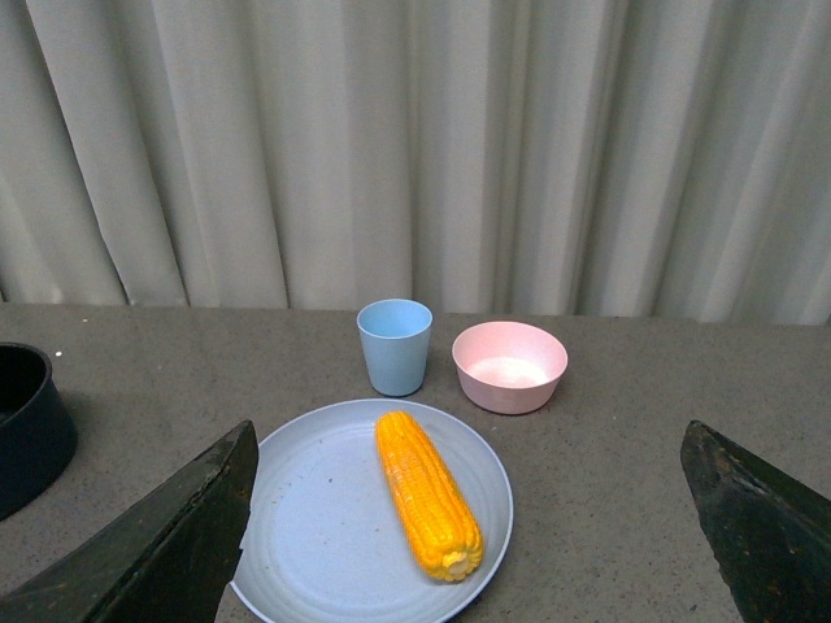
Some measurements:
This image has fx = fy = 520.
[request] How much is the width of the corn at (427,493)? In centimeters, please. Format: JSON
[reply] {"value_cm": 4.8}
[request] What distance separates the corn at (427,493) from the camera? In centimeters, please. Format: JSON
[reply] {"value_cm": 37.8}
